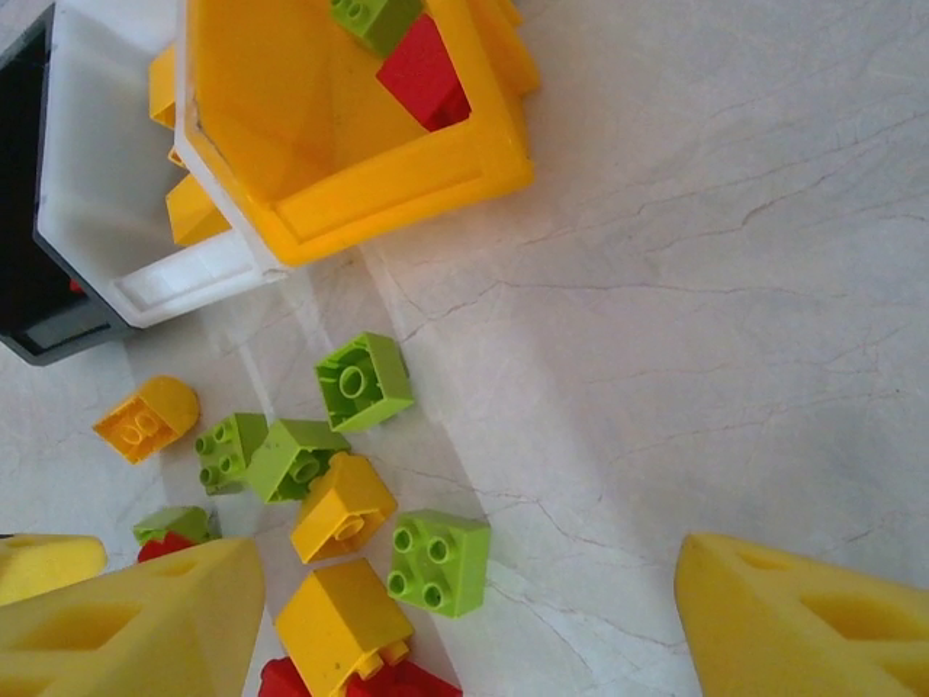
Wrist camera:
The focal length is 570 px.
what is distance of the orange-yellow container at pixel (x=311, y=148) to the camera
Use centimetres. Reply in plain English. Its depth is about 28.2 cm.
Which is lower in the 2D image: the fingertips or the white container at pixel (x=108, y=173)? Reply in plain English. The fingertips are lower in the 2D image.
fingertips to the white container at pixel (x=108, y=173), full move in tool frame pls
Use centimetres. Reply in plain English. It needs 20.0 cm left, 2.1 cm up and 26.0 cm forward.
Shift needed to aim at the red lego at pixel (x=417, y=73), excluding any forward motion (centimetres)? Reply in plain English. Slide 1.8 cm left and 7.2 cm up.
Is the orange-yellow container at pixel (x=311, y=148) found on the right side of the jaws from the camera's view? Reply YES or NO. NO.
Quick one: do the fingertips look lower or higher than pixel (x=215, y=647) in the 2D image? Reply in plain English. In the 2D image, the fingertips appear higher than pixel (x=215, y=647).
